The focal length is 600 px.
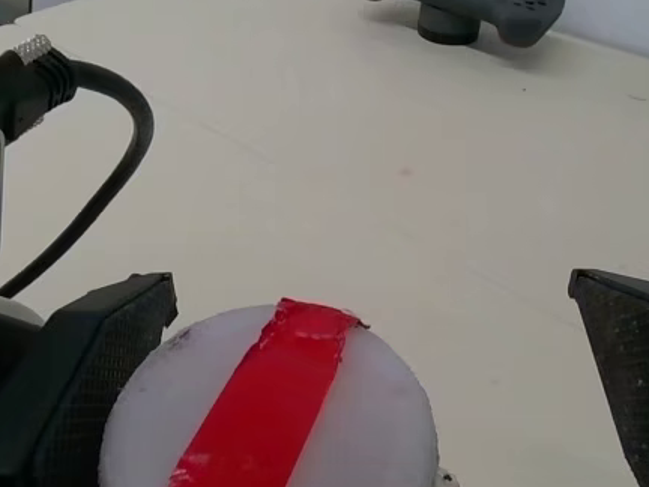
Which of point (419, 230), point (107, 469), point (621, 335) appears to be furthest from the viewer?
point (419, 230)

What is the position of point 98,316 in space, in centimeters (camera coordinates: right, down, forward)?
(-3.0, 1.0, 7.7)

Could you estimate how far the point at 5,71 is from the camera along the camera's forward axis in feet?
0.368

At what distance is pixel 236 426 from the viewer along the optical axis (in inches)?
2.62

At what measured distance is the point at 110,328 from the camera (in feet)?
0.253

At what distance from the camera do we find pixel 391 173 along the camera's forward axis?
0.425m

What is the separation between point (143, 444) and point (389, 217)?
33.3cm

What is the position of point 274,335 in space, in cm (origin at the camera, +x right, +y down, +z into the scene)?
(-0.7, 1.2, 7.7)

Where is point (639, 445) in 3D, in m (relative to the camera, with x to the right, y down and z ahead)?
(0.043, 0.028, 0.082)

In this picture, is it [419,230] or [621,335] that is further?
[419,230]

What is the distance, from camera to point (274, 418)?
6.8 centimetres

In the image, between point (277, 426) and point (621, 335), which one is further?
point (621, 335)

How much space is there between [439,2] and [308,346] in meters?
0.574

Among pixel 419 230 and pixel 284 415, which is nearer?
pixel 284 415

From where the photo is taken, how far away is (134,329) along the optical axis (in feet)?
0.279

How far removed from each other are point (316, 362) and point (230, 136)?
40.1cm

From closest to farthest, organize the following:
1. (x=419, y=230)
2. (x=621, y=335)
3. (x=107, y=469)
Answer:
(x=107, y=469)
(x=621, y=335)
(x=419, y=230)

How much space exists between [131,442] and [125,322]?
22mm

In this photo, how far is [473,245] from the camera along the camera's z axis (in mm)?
369

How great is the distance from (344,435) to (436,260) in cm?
29.8

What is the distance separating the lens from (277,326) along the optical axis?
0.079 m

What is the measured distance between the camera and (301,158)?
437 millimetres
